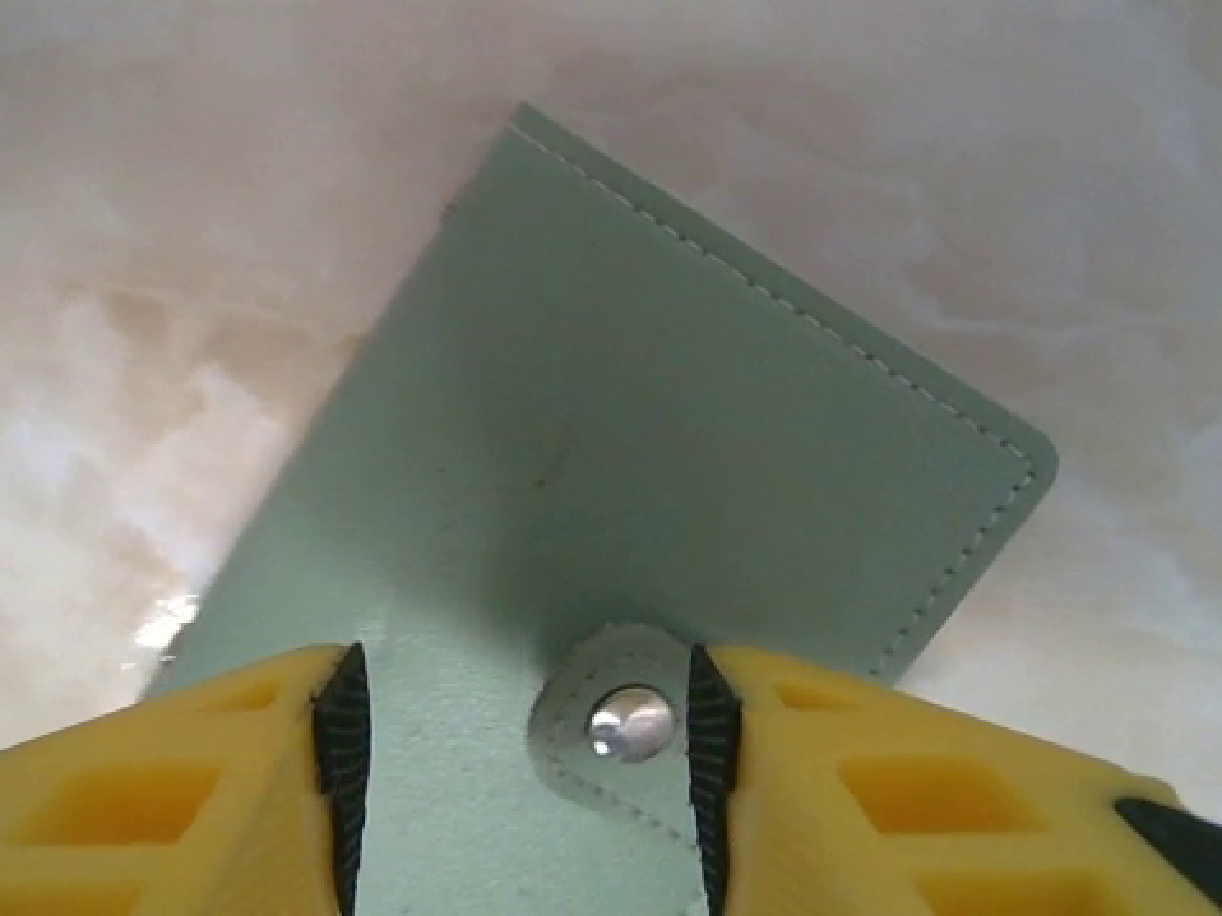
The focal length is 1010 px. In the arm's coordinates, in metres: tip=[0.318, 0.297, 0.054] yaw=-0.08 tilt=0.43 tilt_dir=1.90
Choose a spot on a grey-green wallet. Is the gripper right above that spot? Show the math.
Grey-green wallet: at (654, 432)
Going straight down, the gripper lands at: (569, 593)
Error right in the picture ≈ 0.010 m
Error up in the picture ≈ 0.019 m
Picture right, in the arm's axes = (cos(yaw), sin(yaw)) = (cos(-0.08), sin(-0.08)) = (0.997, -0.080)
Picture up, in the arm's axes = (-sin(yaw), cos(yaw)) = (0.080, 0.997)
Move = error right · picture right + error up · picture up = 0.010 · (0.997, -0.080) + 0.019 · (0.080, 0.997) = (0.011, 0.018) m
Target = tip + move = (0.318, 0.297) + (0.011, 0.018) = (0.329, 0.315) m
Length of the move = √(0.011² + 0.018²) = 0.021 m
Lined up (within 0.02 m)? 0.021 ≥ 0.02, so no
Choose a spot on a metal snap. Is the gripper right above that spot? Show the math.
Metal snap: at (631, 720)
Going straight down, the gripper lands at: (569, 593)
Error right in the picture ≈ 0.007 m
Error up in the picture ≈ -0.014 m
Picture right, in the arm's axes = (cos(yaw), sin(yaw)) = (cos(-0.08), sin(-0.08)) = (0.997, -0.080)
Picture up, in the arm's axes = (-sin(yaw), cos(yaw)) = (0.080, 0.997)
Move = error right · picture right + error up · picture up = 0.007 · (0.997, -0.080) + (-0.014) · (0.080, 0.997) = (0.006, -0.015) m
Target = tip + move = (0.318, 0.297) + (0.006, -0.015) = (0.324, 0.282) m
Length of the move = √(0.006² + (-0.015)²) = 0.016 m
Lined up (within 0.02 m)? 0.016 < 0.02, so yes
